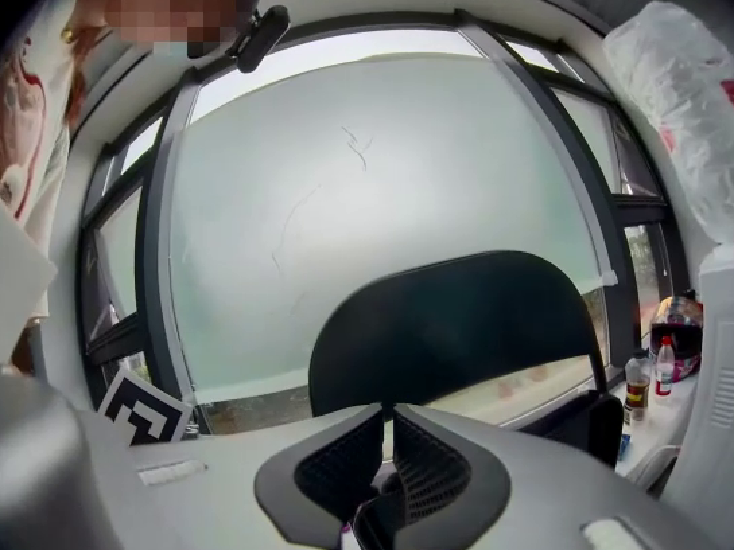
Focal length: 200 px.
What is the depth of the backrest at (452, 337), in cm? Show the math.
Real size ≈ 17.0 cm
Edge pixels: (446, 261), (457, 388)
Size in the image = √((457 − 446)² + (388 − 261)²) = 127 px
Depth = focal length × real size / size in the image = 200 × 17.0 / 127 = 26.8 cm
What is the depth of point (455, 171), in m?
0.549
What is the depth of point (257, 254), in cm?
52.7
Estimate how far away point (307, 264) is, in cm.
53.2
